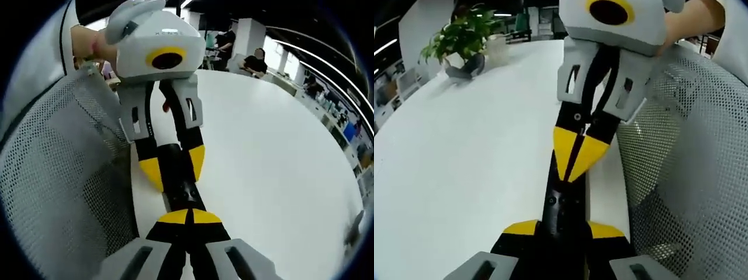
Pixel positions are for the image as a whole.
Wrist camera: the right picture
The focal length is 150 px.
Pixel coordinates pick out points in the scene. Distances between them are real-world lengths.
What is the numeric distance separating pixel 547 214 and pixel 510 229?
3.8 cm

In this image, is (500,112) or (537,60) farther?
(537,60)

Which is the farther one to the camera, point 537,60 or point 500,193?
point 537,60

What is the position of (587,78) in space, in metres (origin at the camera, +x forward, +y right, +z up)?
(0.116, 0.022, 0.052)

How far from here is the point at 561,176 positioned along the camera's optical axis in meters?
0.14

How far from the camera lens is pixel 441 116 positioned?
279mm

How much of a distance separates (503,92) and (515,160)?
220 millimetres

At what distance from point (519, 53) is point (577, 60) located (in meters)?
0.80

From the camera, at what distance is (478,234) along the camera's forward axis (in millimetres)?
110

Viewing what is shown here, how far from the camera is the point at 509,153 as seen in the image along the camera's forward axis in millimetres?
188

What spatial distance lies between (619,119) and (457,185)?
0.20m

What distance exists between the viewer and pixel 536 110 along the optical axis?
0.26 meters

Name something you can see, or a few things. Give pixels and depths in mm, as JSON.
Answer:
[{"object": "potted plant", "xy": [463, 41], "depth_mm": 387}, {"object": "slim black remote control", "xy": [567, 201], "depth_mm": 119}, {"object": "white table", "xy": [460, 163], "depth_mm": 176}]

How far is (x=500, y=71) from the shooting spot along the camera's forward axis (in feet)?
1.54

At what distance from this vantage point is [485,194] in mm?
145

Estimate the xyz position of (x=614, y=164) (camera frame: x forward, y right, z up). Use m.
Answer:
(0.171, 0.065, -0.030)

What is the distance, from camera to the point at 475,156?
0.608 feet

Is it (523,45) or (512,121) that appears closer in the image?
(512,121)
